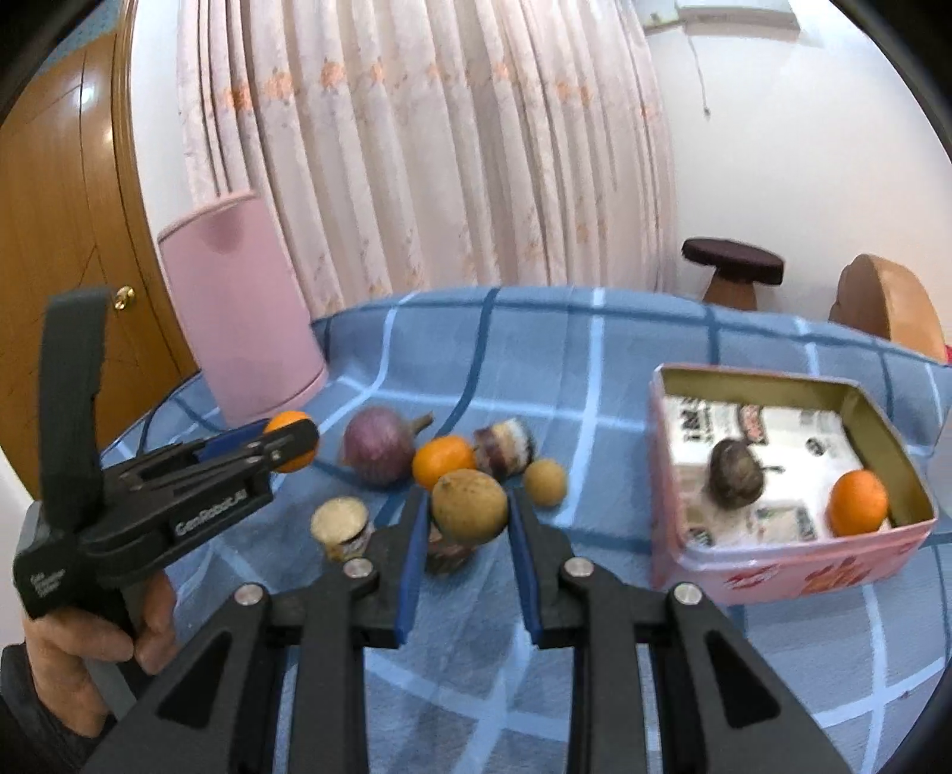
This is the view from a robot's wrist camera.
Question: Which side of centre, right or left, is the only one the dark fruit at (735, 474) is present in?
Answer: right

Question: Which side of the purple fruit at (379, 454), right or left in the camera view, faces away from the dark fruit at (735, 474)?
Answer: left

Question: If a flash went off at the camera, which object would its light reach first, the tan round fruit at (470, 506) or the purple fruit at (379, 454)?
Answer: the tan round fruit

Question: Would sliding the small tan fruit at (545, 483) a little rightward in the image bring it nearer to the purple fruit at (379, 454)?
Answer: no

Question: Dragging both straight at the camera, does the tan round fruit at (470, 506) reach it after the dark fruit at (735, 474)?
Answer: no

